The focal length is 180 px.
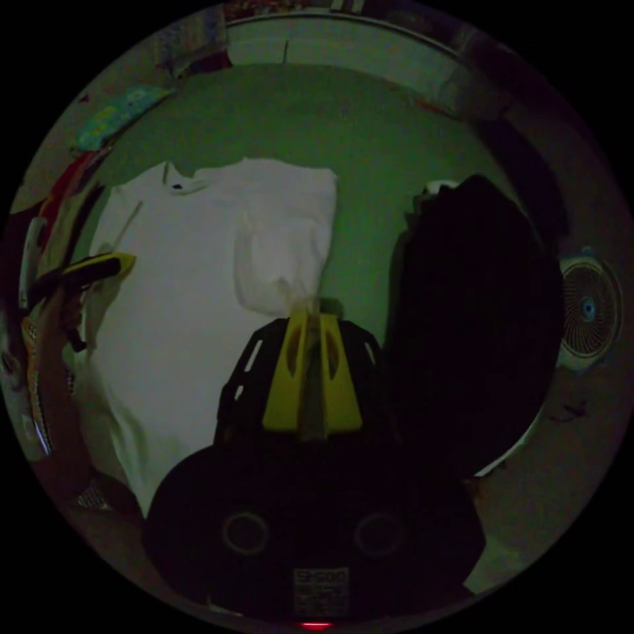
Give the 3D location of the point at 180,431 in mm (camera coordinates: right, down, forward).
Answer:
(-183, 143, 178)

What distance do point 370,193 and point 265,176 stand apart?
0.16m

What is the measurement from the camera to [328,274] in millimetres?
213

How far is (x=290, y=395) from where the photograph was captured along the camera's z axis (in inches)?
2.69

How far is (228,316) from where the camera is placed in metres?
0.20

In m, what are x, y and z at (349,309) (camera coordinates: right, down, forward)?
(0.034, -0.016, 0.211)

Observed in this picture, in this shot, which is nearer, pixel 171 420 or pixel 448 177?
pixel 171 420

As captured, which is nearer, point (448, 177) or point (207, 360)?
point (207, 360)

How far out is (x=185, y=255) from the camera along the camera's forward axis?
0.20 m

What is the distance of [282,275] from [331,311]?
0.221 ft

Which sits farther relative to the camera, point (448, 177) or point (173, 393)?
point (448, 177)

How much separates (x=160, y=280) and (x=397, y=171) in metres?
0.41

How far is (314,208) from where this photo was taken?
0.716 ft

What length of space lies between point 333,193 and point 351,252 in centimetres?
9.7

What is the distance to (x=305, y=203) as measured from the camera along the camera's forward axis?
21.8 centimetres

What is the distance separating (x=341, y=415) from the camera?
0.06 m

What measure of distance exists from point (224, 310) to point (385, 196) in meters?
0.28

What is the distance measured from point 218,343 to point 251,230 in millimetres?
143

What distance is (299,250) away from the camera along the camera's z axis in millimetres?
208

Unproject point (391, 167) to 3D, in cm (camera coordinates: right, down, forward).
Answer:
(12.5, -27.2, 24.3)

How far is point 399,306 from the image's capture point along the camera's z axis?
21.8 cm
